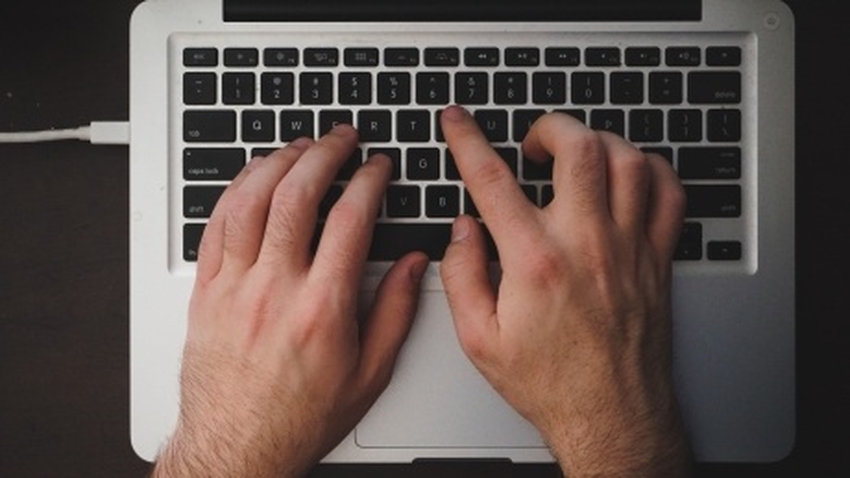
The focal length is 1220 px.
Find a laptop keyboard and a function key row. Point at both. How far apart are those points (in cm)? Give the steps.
Laptop keyboard: pixel (499, 104), depth ≈ 59.2 cm
Function key row: pixel (477, 58), depth ≈ 59.1 cm
Difference across the image ≈ 2.5 cm
Depth difference = 59.2 - 59.1 = 0.1 cm
Straight-line distance = sqrt(difference across the image^2 + depth difference^2) = sqrt(2.5^2 + 0.1^2) = 2.5 cm
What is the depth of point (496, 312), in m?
0.577
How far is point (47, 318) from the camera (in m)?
0.636
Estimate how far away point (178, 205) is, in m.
0.592
